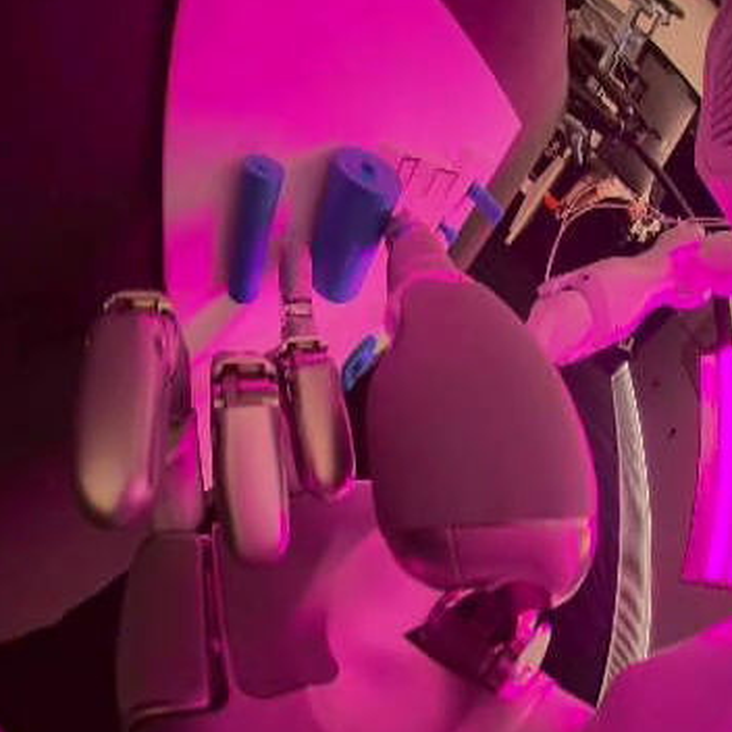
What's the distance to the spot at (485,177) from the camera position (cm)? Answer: I'd say 29.9 cm.
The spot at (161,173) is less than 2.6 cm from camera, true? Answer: no
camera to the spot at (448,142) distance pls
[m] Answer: About 0.175 m from the camera.
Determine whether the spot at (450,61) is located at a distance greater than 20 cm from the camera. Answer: no
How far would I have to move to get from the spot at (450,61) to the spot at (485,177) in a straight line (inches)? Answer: I get 8.5 in.
